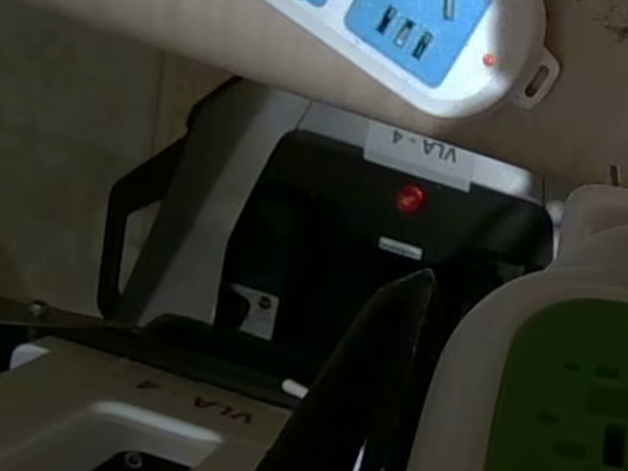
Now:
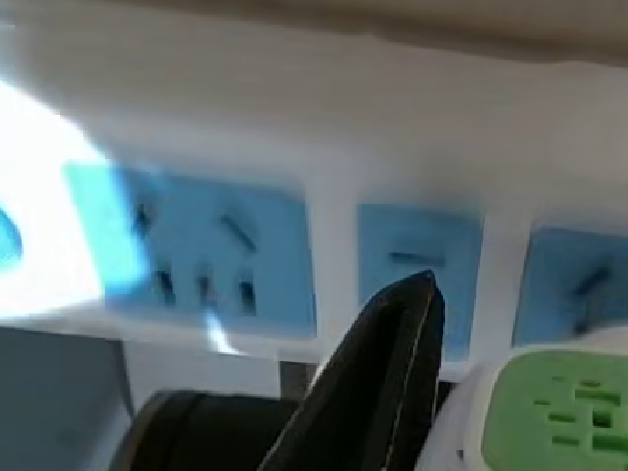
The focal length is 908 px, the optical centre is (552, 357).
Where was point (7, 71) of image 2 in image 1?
out of view
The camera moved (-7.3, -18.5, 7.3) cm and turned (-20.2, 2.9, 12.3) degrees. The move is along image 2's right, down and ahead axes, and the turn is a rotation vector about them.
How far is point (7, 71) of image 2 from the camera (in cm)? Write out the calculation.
In image 1: out of view, so can't triangulate
Estimated depth ~ 11.8 cm
